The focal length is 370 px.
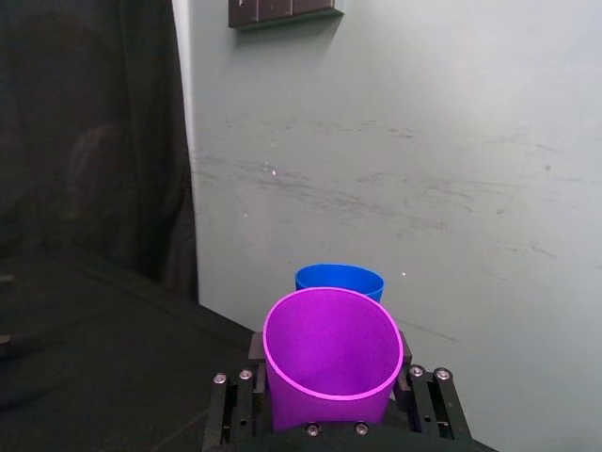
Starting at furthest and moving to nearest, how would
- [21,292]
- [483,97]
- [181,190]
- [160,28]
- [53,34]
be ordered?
[181,190]
[160,28]
[53,34]
[21,292]
[483,97]

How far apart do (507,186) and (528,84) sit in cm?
14.0

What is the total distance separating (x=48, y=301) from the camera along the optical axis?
0.566 metres

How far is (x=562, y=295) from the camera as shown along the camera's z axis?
513 mm

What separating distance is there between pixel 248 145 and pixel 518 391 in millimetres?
697

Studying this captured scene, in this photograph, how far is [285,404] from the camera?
0.422 feet

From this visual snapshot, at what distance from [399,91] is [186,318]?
0.492 meters

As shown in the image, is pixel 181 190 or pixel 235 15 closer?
pixel 235 15

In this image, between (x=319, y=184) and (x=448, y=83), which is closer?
(x=448, y=83)

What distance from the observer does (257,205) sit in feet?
2.845

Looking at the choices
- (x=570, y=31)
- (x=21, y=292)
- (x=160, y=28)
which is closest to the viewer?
(x=570, y=31)

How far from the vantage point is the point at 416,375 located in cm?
14.0

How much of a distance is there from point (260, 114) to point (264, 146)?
0.231 ft

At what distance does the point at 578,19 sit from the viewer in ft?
1.488

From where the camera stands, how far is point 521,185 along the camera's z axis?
521mm

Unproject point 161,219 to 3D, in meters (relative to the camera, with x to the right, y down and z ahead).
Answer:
(-0.358, -0.018, 0.951)

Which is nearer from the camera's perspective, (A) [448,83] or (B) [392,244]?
(A) [448,83]

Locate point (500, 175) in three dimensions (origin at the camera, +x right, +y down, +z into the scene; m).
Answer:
(0.292, -0.075, 0.537)

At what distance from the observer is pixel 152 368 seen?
42.9cm

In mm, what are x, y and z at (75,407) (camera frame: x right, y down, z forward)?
(-222, 178, 362)

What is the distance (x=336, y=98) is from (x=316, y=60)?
0.085m

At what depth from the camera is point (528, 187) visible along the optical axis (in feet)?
1.697

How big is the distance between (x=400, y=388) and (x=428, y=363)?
58.7 centimetres
